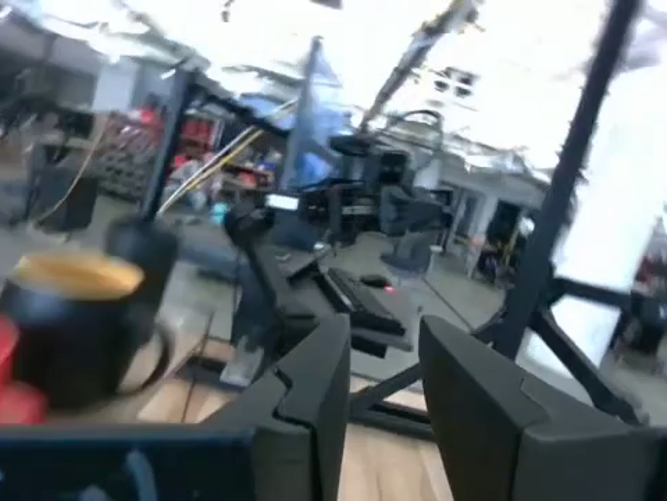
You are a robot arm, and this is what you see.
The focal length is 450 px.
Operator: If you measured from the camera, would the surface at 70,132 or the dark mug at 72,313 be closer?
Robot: The dark mug at 72,313.
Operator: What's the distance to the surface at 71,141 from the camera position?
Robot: 3.39 m.
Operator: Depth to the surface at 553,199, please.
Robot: 0.77 m.
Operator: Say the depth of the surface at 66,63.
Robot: 3.41 m.
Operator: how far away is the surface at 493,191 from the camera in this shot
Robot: 3.74 m.
